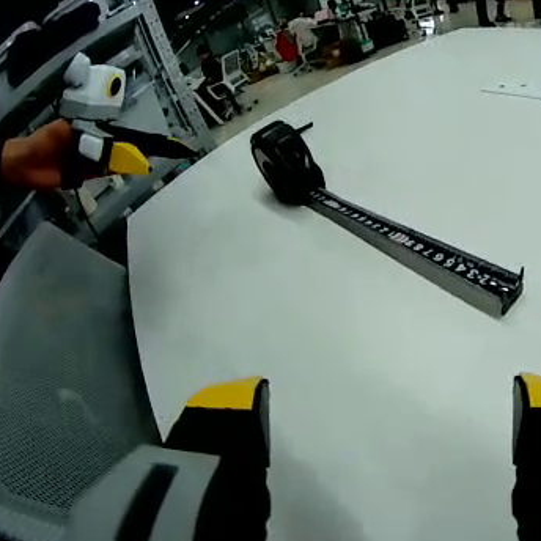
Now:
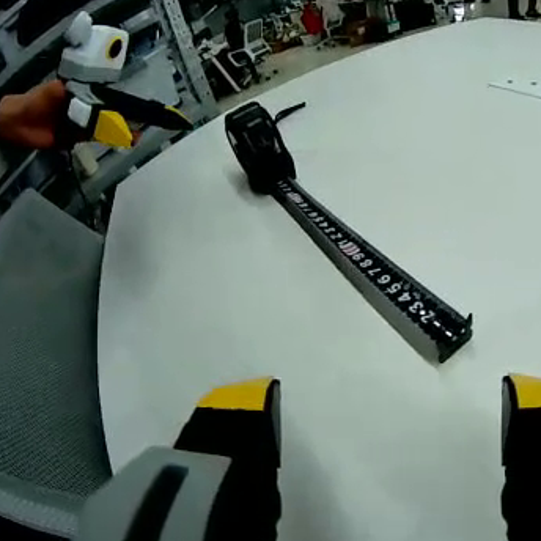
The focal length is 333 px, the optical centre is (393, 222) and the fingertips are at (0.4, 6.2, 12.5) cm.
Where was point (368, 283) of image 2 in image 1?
[426, 263]
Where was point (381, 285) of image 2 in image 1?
[439, 263]
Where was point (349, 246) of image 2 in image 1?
[399, 236]
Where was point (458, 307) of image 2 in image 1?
[509, 268]
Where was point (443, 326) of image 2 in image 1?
[499, 284]
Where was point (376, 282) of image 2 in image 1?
[434, 261]
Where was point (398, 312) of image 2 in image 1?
[459, 280]
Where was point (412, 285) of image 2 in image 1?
[464, 257]
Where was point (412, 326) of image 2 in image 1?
[474, 288]
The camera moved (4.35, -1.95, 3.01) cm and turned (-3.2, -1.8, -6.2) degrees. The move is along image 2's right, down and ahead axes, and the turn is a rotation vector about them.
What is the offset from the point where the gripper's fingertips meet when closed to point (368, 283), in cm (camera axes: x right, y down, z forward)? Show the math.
In image 1: (426, 263)
Lens distortion: small
With the camera's turn undone = (426, 263) rotated by (3.2, 1.8, 6.2) degrees = (433, 248)
Disparity in x = 433 − 368 = 65 px
Pixels from centre = 433 − 393 = 40 px
Depth = (focal length × move right − pixels from centre × move ahead) / disparity = (333 × 4.35 − 40 × 3.01) / 65 = (1448.55 − 120.4) / 65 = 1328.15 / 65 = 20.4 cm
Right of the camera = (x − centre x) × depth / focal length = (368 − 393) × 20.4 / 333 = -1.5 cm
Down from the camera = (y − centre y) × depth / focal length = (283 − 222) × 20.4 / 333 = 3.7 cm
Offset = (right, down, depth) − fingertips = (-1.5, 3.7, 20.4) − (0.4, 6.2, 12.5) = (-1.9, -2.5, 7.9) cm
Would the fingertips close on that exact spot? no
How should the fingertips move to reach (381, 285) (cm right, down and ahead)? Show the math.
In image 1: (439, 263)
Lens distortion: small
With the camera's turn undone = (439, 263) rotated by (3.2, 1.8, 6.2) degrees = (446, 250)
Disparity in x = 446 − 381 = 65 px
Pixels from centre = 446 − 393 = 53 px
Depth = (focal length × move right − pixels from centre × move ahead) / disparity = (333 × 4.35 − 53 × 3.01) / 65 = (1448.55 − 159.53) / 65 = 1289.02 / 65 = 19.8 cm
Right of the camera = (x − centre x) × depth / focal length = (381 − 393) × 19.8 / 333 = -0.7 cm
Down from the camera = (y − centre y) × depth / focal length = (285 − 222) × 19.8 / 333 = 3.7 cm
Offset = (right, down, depth) − fingertips = (-0.7, 3.7, 19.8) − (0.4, 6.2, 12.5) = (-1.1, -2.5, 7.3) cm
Would the fingertips close on that exact spot? no
